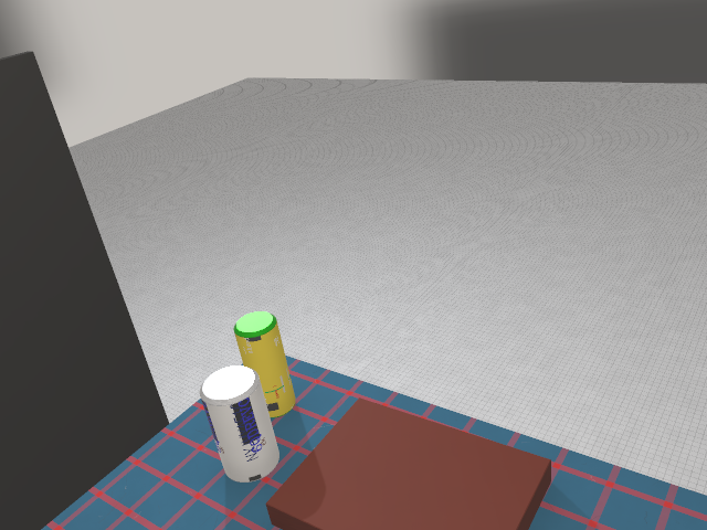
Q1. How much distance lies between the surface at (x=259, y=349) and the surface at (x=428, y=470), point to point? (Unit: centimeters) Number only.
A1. 24.3

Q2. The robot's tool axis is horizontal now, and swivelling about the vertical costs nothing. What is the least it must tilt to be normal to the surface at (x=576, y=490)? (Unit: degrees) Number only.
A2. 90

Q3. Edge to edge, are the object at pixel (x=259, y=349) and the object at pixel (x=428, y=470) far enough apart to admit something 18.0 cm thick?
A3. No.

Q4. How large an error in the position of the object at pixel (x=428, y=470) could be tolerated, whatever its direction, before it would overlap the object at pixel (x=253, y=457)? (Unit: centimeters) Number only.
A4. 4.5

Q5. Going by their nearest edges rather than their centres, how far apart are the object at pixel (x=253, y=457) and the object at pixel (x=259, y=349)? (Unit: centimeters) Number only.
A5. 4.0

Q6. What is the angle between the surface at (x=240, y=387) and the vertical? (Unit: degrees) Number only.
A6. 89

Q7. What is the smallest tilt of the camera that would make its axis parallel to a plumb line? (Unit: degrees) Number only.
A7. 62

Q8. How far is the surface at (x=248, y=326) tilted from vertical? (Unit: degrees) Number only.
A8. 89

